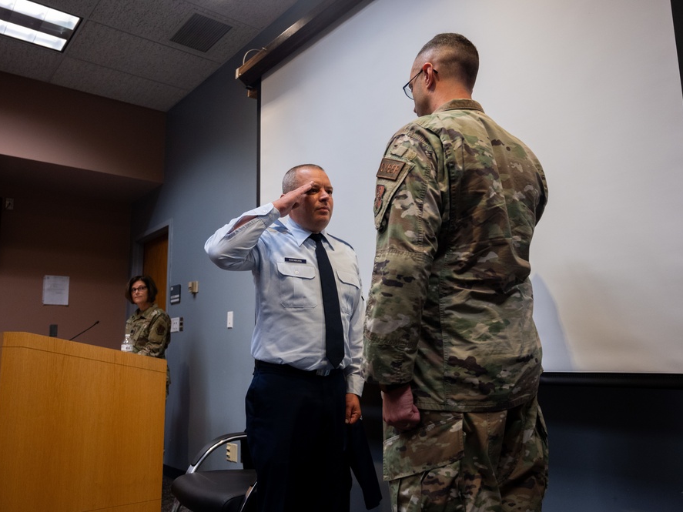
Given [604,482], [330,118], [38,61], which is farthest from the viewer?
[38,61]

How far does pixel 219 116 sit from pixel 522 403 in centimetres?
339

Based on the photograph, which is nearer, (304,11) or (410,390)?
(410,390)

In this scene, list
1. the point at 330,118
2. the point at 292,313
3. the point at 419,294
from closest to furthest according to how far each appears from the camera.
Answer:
1. the point at 419,294
2. the point at 292,313
3. the point at 330,118

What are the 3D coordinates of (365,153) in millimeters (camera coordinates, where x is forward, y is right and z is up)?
(2298, 100, 426)

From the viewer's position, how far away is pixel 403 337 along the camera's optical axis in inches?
40.2

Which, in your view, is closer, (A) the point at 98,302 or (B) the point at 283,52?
(B) the point at 283,52

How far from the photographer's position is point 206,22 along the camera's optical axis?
3.51m

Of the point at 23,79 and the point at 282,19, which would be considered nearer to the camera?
the point at 282,19

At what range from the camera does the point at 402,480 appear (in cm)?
103

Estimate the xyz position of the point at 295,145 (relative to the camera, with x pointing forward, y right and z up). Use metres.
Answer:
(2.73, -0.23, 0.54)

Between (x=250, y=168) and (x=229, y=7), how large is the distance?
974mm

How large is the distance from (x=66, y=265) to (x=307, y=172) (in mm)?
3816

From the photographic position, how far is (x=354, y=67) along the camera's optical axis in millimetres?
2426

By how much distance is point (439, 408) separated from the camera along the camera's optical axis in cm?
103

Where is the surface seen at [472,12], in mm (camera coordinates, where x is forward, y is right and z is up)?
(1931, 458, 852)

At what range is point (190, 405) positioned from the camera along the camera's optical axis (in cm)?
395

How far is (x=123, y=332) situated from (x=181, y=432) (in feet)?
5.19

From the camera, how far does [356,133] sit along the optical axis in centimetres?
236

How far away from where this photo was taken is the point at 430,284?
1.09m

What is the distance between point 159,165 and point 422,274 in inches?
165

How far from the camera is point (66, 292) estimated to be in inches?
195

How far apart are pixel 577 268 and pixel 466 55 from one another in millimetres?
676
